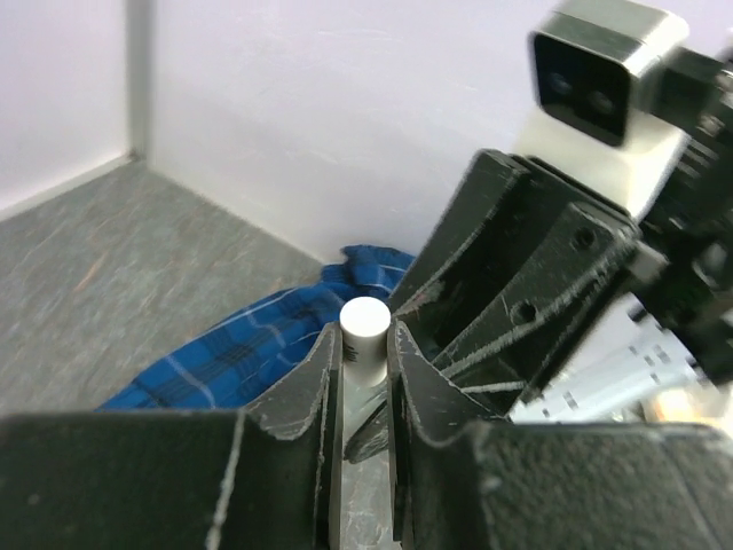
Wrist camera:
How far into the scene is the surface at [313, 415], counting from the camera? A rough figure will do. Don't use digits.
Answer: Eight centimetres
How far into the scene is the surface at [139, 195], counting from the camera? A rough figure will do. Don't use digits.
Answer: Seventy-seven centimetres
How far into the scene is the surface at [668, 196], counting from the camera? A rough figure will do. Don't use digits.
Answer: Twenty-one centimetres
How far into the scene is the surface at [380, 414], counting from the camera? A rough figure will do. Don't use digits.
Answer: Sixteen centimetres
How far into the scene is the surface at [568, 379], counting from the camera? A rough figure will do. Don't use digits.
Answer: Fifty centimetres
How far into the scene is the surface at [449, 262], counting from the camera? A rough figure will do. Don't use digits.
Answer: Eighteen centimetres
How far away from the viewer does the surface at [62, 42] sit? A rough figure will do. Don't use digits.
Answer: Sixty-three centimetres
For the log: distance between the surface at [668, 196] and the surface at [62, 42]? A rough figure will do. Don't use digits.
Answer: Seventy-eight centimetres
